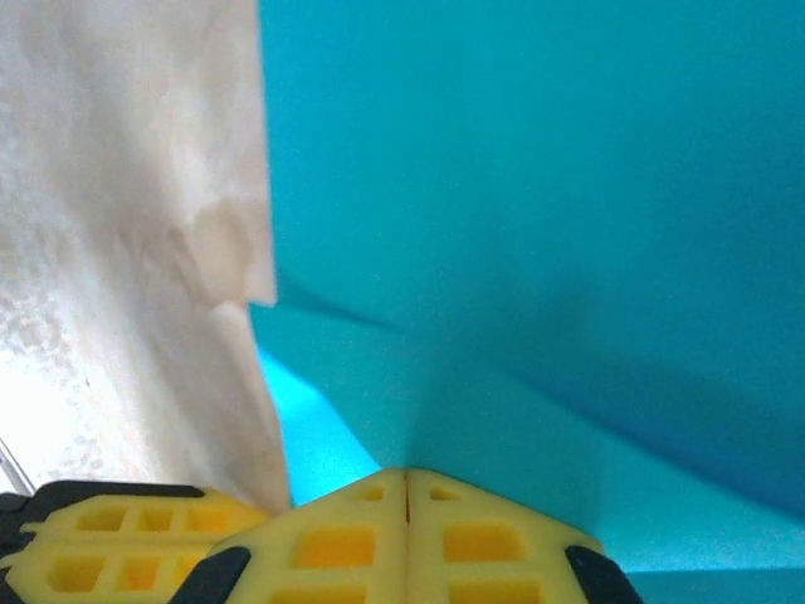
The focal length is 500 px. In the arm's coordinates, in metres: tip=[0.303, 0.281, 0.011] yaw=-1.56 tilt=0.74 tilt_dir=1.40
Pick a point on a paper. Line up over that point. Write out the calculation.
Paper: at (530, 189)
Where the gripper would land: (408, 492)
Gap right in the image ≈ 0.021 m
Gap up in the image ≈ 0.058 m
Image right, in the arm's axes = (cos(yaw), sin(yaw)) = (cos(-1.56), sin(-1.56)) = (0.011, -1.000)
Image up, in the arm's axes = (-sin(yaw), cos(yaw)) = (1.000, 0.011)
Move = gap right × image right + gap up × image up = 0.021 × (0.011, -1.000) + 0.058 × (1.000, 0.011) = (0.058, -0.020) m
New position = tip + move = (0.303, 0.281) + (0.058, -0.020) = (0.361, 0.261) m
Length of the move = √(0.058² + (-0.020)²) = 0.061 m
Lined up already (within 0.02 m)? 0.061 ≥ 0.02, so no
